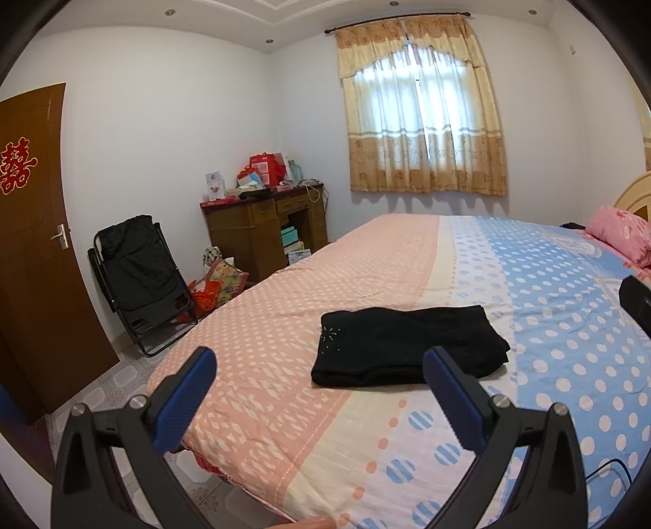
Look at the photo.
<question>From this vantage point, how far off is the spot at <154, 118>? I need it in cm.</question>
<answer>About 137 centimetres.</answer>
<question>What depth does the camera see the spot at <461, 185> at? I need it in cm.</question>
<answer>About 185 centimetres.</answer>
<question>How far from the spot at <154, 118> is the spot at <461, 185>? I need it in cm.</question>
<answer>About 267 centimetres.</answer>
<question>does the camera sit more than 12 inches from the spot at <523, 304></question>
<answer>Yes.</answer>
